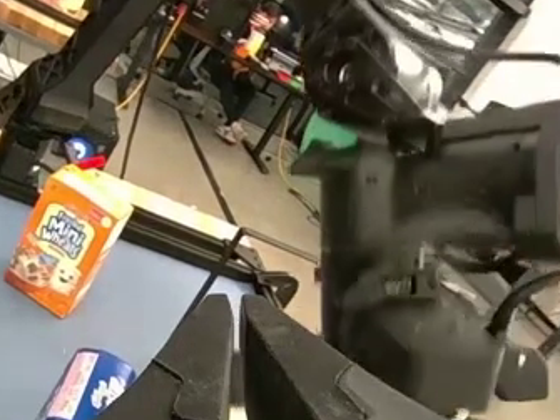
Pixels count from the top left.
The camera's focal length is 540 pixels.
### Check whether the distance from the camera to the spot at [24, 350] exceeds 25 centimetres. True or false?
True.

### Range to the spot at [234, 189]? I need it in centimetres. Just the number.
379.4

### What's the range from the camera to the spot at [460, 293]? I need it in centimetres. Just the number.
29.2

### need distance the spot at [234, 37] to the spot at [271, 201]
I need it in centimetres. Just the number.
124.5

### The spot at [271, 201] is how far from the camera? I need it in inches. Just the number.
158.7

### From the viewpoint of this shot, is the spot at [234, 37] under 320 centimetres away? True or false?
False.

